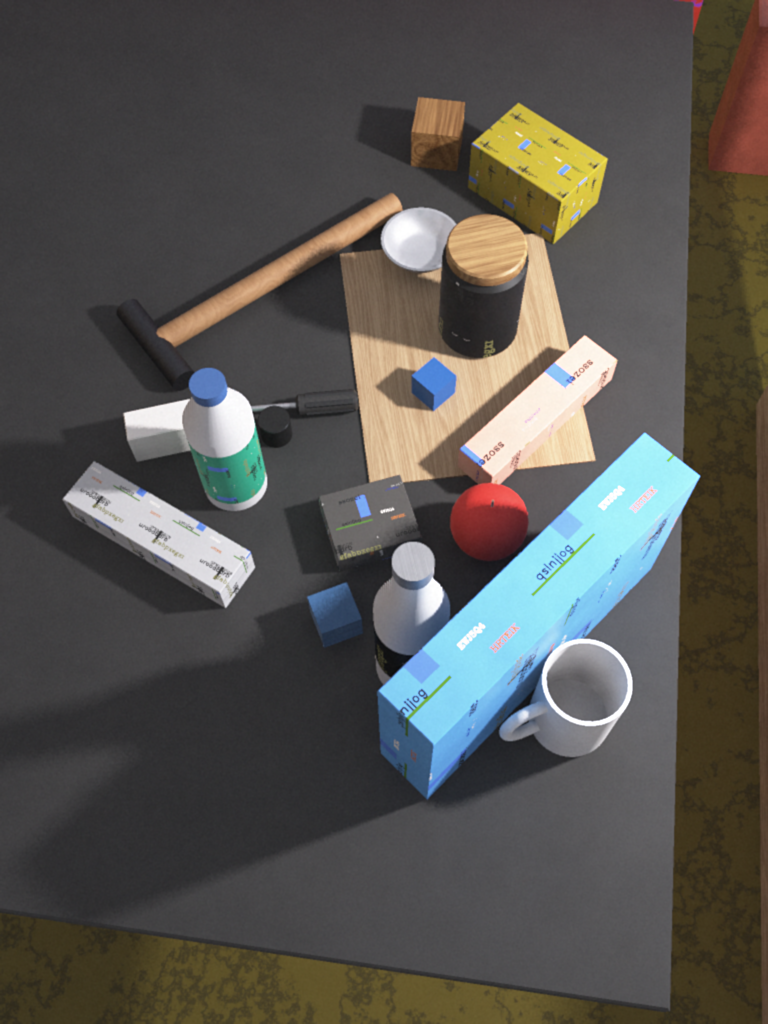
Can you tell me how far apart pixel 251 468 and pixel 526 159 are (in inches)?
17.73

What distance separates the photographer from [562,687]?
3.168 feet

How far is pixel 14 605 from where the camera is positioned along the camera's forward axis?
1009mm

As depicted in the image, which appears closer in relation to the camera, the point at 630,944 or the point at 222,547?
the point at 630,944

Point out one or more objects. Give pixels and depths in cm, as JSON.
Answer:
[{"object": "box", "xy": [530, 615], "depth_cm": 80.3}]

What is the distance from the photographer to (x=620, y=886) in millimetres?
896

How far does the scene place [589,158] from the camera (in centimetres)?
114.8

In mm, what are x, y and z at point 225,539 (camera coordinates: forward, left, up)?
(994, 143, -25)

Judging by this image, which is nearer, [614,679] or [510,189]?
[614,679]

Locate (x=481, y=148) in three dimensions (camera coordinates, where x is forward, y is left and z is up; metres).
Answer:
(1.156, -0.102, 0.381)

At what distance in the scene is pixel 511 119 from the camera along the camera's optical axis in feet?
3.849

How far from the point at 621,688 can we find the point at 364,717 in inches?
8.78

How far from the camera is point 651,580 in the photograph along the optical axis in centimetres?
101.3

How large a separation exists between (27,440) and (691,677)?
1253mm

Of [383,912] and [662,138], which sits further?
[662,138]

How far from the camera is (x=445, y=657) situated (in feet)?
2.590

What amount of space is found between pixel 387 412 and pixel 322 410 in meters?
0.065

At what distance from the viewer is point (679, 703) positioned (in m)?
1.881
